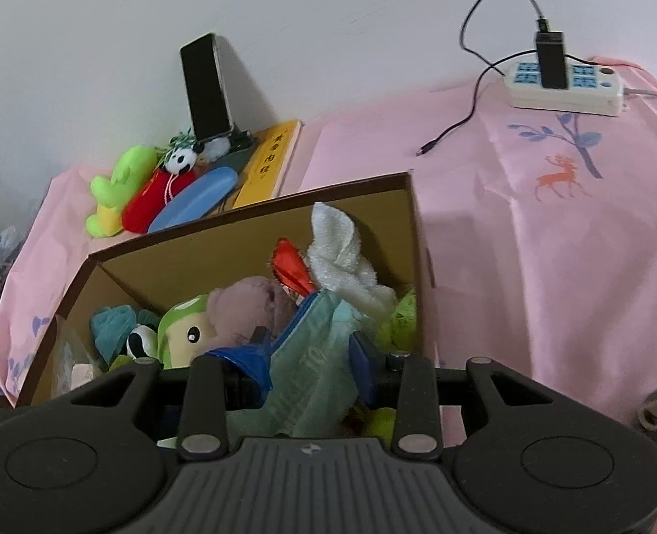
As the crow flies, the box located at (x=264, y=211) to the spot at pixel (x=520, y=200) is 9.1 inches.
From the lens, the spot at pixel (x=280, y=428) is about 6.6 inches away.
The Euclidean distance from the spot at pixel (x=529, y=16) to the pouch located at (x=314, y=350) measures 20.6 inches.
In this photo, of the box located at (x=264, y=211) and the pouch located at (x=314, y=350), the one closer to the camera is the pouch.
A string stretched from the spot at pixel (x=280, y=428) to the spot at pixel (x=280, y=304) would measure 3.6 inches.
